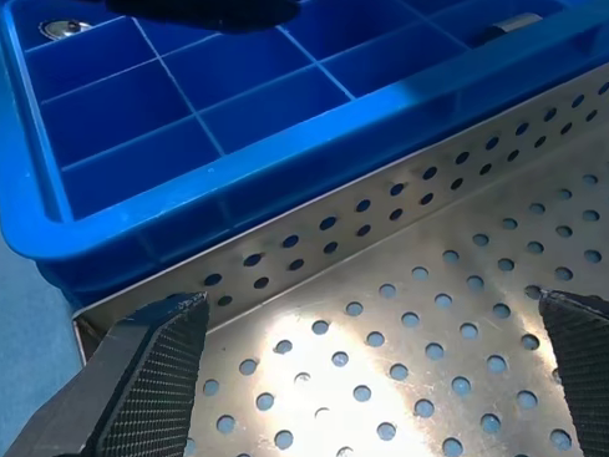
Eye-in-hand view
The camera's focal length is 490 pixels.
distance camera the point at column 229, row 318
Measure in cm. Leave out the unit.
19.5

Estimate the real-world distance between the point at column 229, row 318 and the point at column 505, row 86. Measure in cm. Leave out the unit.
14.3

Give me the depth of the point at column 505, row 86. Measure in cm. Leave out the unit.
19.5

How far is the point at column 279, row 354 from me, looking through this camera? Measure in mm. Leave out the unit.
185

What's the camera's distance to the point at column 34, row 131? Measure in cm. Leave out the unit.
20.4

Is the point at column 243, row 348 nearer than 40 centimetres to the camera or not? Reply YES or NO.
YES

